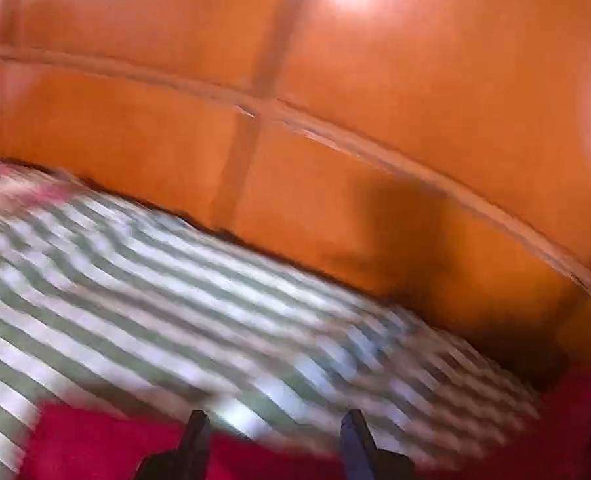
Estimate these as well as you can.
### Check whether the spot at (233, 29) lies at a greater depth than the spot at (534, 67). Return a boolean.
True

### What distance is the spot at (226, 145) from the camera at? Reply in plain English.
It's about 38.5 cm away.

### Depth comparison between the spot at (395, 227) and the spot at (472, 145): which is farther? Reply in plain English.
Looks like the spot at (395, 227).

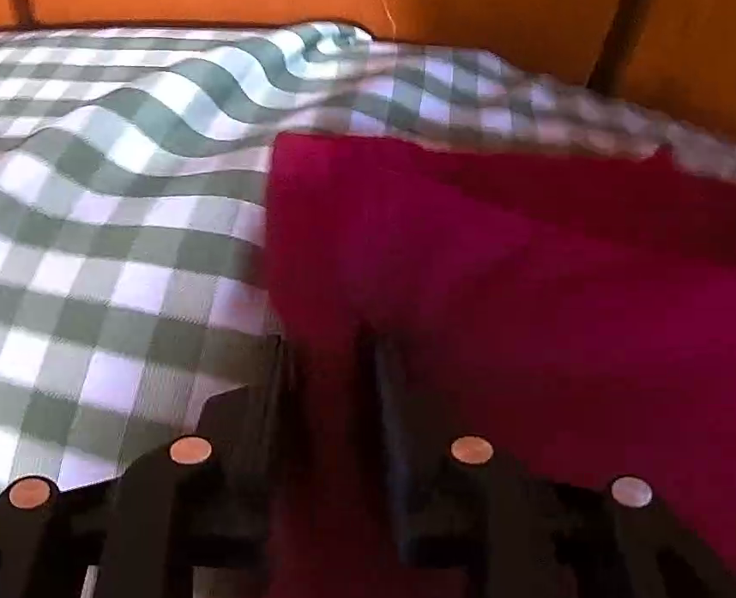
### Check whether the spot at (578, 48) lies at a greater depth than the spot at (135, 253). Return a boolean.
True

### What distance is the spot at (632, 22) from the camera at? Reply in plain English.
It's about 23.4 cm away.

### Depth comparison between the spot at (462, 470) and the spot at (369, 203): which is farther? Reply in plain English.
Looks like the spot at (369, 203).

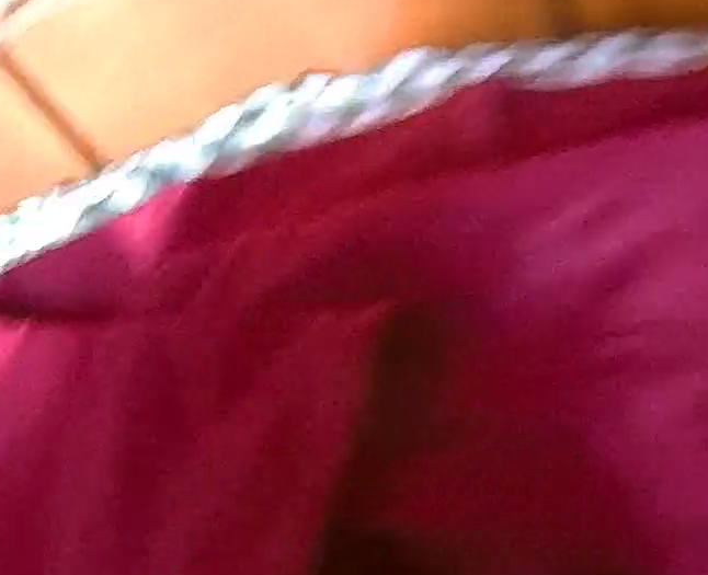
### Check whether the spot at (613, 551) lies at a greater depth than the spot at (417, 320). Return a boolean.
False

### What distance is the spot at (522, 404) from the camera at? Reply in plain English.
It's about 14.9 cm away.

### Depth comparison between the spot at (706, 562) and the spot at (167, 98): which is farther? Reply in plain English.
Looks like the spot at (167, 98).

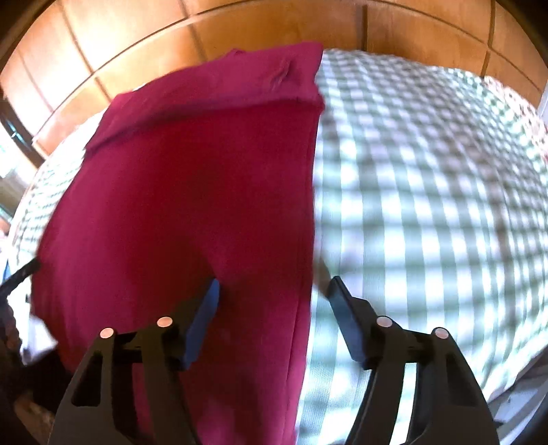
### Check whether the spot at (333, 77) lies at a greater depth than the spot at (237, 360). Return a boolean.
True

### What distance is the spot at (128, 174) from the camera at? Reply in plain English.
It's about 18.5 cm away.

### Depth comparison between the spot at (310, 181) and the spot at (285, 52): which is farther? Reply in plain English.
Looks like the spot at (285, 52).

